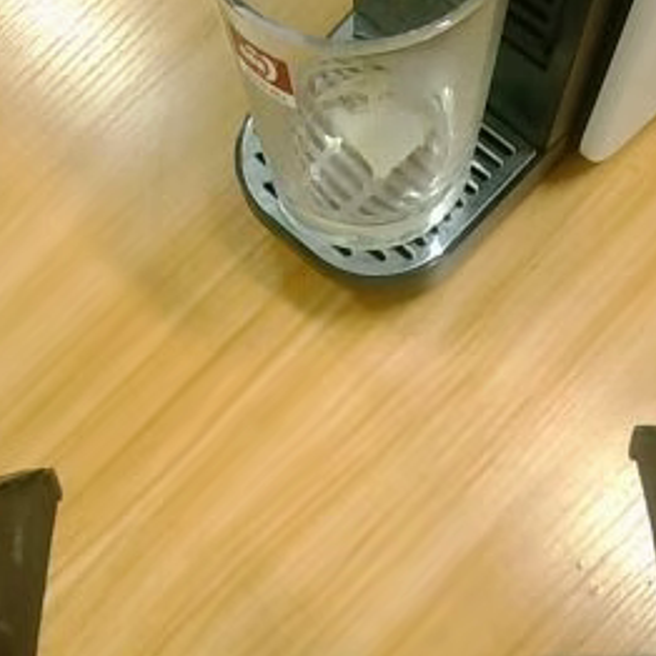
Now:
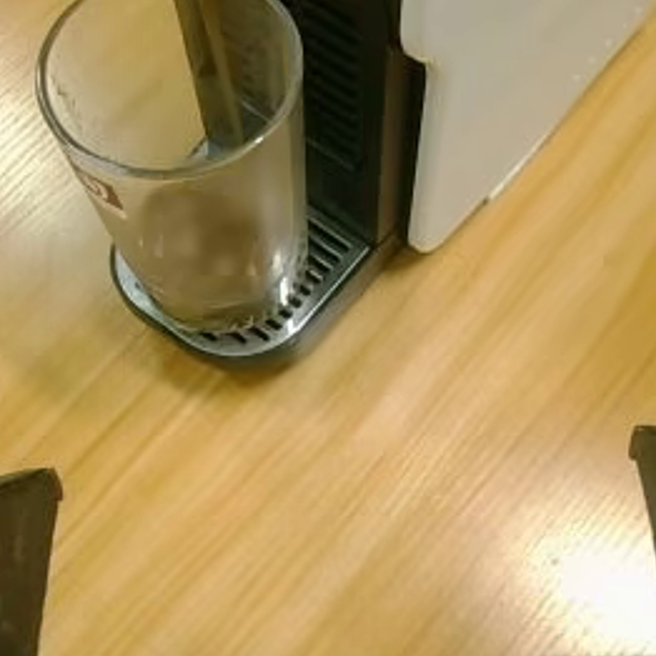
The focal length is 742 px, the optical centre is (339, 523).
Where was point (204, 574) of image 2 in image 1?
[318, 519]
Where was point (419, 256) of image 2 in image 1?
[586, 166]
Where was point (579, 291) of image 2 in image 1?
out of view
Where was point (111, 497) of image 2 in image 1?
[221, 425]
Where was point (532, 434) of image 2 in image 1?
out of view
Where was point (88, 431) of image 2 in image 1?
[199, 351]
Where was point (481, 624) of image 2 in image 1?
[625, 601]
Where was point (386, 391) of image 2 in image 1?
[536, 326]
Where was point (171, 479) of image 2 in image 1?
[287, 410]
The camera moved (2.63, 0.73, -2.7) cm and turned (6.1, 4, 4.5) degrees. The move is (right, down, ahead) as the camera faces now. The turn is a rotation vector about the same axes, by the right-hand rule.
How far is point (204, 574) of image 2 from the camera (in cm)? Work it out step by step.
Match in image 1: (318, 519)
Lens distortion: small
With the camera's turn undone = (318, 519) rotated by (-6.1, -4, -4.5) degrees = (269, 602)
Shift in x = 269 - 204 = 65 px
Pixels from centre = 269 - 339 = -70 px
Depth = (focal length * move right - pixels from centre * move ahead) / shift = (742 * 2.63 - (-70) * (-2.7)) / 65 = (1951.46 - 189) / 65 = 1762.46 / 65 = 27.1 cm
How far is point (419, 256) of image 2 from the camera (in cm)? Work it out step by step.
Match in image 1: (586, 166)
Lens distortion: small
With the camera's turn undone = (586, 166) rotated by (-6.1, -4, -4.5) degrees = (496, 250)
Shift in x = 496 - 419 = 77 px
Pixels from centre = 496 - 339 = 157 px
Depth = (focal length * move right - pixels from centre * move ahead) / shift = (742 * 2.63 - 157 * (-2.7)) / 77 = (1951.46 - (-423.9)) / 77 = 2375.36 / 77 = 30.8 cm
